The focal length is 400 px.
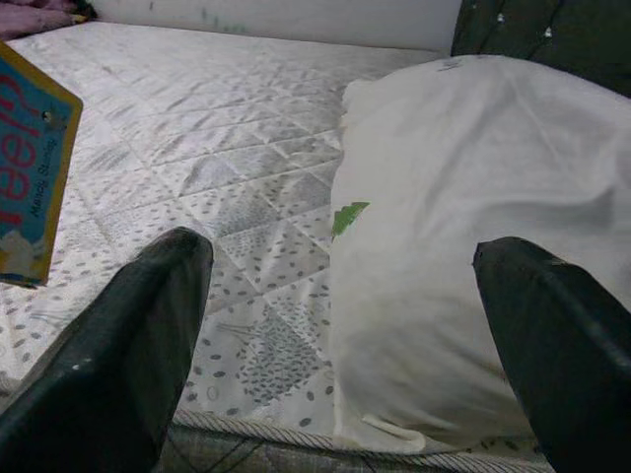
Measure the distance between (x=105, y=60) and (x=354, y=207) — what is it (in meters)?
0.970

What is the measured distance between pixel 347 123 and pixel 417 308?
356 mm

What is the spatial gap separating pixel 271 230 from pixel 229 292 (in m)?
0.113

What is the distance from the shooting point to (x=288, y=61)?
1126 mm

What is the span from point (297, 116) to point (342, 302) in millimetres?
563

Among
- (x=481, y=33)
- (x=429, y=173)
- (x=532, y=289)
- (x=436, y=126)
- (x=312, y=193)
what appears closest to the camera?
(x=532, y=289)

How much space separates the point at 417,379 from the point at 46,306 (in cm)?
32.4

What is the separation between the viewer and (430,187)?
0.304m

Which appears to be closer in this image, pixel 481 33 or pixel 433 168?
pixel 433 168

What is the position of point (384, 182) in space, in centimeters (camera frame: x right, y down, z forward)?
(5.8, -4.2, 34.3)

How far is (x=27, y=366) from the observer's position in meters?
0.311

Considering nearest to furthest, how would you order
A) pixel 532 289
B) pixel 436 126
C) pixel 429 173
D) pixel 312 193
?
pixel 532 289
pixel 429 173
pixel 436 126
pixel 312 193

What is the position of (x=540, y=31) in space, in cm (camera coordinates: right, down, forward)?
(38.5, -34.5, 68.6)

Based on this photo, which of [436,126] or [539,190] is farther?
[436,126]

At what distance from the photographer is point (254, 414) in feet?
0.965

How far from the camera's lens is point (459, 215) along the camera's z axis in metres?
0.273

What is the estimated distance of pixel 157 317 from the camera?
68mm

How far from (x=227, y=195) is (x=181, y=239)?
0.452 m

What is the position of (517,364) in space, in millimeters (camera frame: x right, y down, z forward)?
(42, 28, 84)

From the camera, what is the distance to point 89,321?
6.1 centimetres

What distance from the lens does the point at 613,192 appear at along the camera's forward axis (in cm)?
23.9

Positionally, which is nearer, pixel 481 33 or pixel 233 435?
pixel 233 435

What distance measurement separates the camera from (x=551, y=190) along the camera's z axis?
0.845 ft
